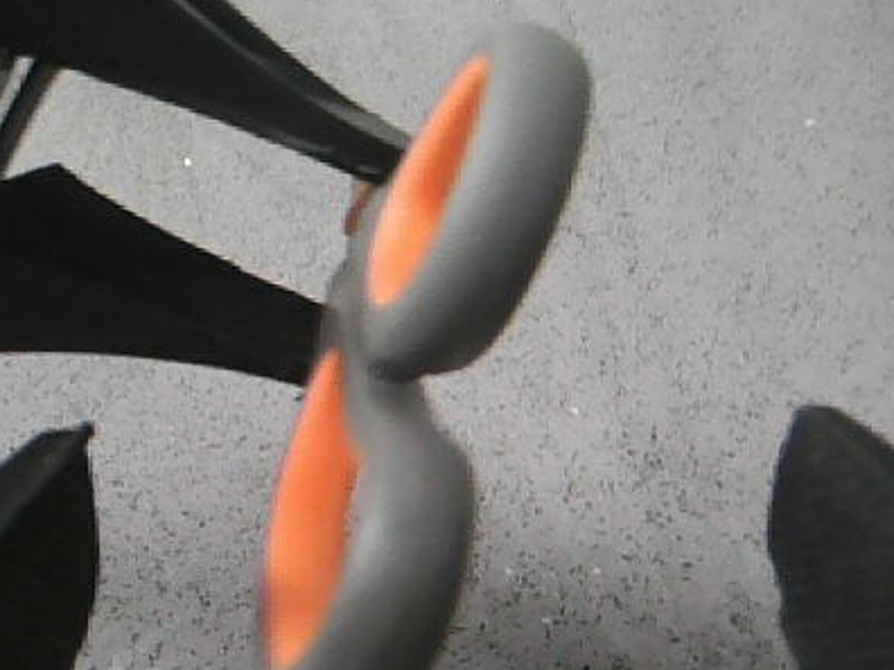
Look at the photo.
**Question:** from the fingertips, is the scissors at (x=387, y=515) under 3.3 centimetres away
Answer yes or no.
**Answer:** Yes.

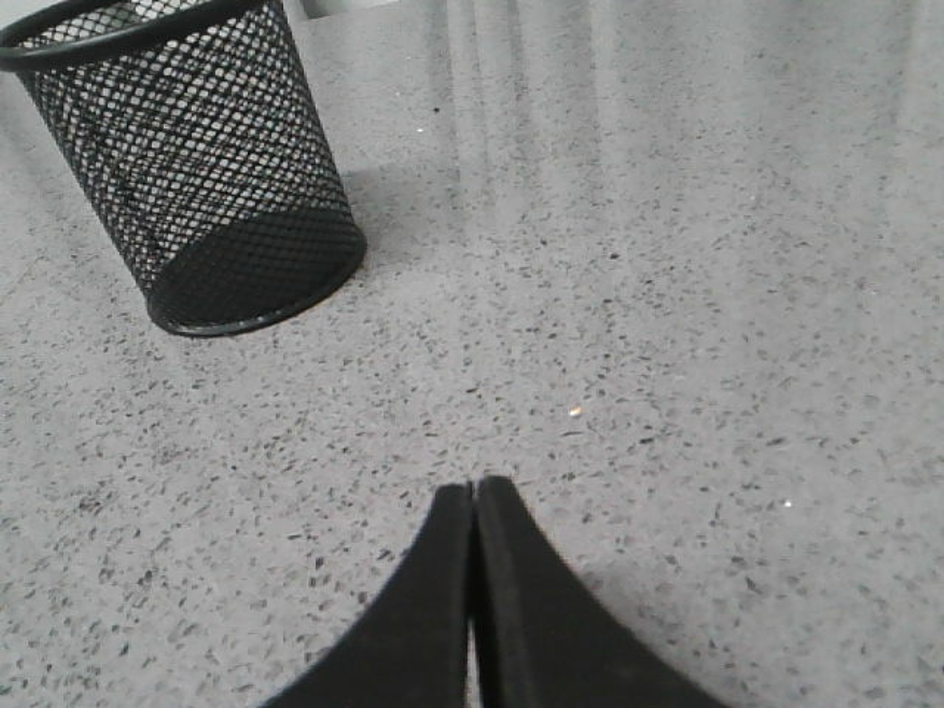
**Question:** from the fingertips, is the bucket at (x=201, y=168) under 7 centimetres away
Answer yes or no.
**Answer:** No.

